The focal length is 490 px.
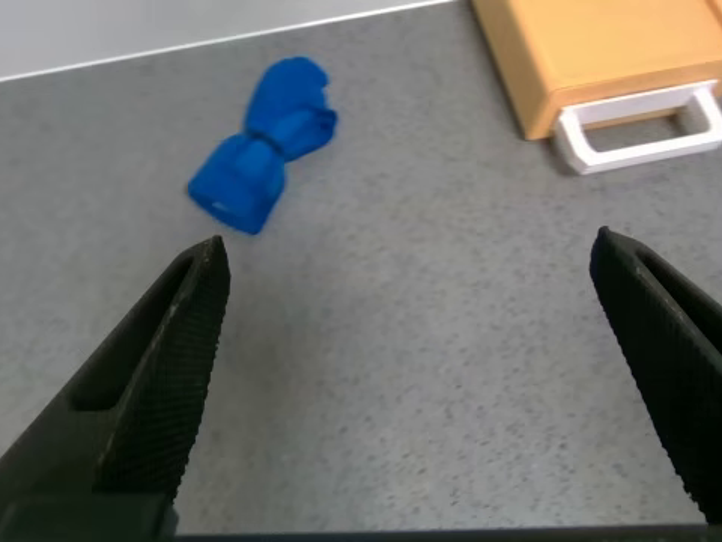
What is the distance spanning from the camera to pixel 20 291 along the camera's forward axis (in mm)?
334

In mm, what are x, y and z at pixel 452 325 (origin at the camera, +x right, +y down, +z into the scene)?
(58, 35, 309)

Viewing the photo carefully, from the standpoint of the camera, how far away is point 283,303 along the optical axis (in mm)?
321

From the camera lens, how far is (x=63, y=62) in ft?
1.402

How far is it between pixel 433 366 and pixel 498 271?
0.079 meters

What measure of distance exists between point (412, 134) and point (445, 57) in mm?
93

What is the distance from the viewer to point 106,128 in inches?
15.69

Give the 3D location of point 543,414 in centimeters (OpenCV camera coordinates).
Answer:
(10.7, 8.4, 28.1)

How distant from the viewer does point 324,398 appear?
293mm

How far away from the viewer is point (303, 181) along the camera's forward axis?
36.5 cm

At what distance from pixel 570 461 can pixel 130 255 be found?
313mm

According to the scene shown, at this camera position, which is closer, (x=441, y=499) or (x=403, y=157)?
(x=441, y=499)

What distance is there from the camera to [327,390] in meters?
0.294

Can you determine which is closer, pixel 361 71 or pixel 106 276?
pixel 106 276

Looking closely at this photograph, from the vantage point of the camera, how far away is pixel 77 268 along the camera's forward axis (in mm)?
341

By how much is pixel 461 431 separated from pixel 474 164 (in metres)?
0.195

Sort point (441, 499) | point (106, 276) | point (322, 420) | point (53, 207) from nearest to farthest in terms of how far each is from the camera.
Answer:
point (441, 499), point (322, 420), point (106, 276), point (53, 207)

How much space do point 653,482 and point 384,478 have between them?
14.9 cm

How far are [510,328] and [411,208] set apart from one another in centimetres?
11.0

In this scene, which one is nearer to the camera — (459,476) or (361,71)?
(459,476)

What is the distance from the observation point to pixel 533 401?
0.936 ft

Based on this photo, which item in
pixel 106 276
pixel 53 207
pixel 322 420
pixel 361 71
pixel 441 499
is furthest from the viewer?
pixel 361 71

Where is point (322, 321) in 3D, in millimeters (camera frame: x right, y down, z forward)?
(-24, 32, 314)
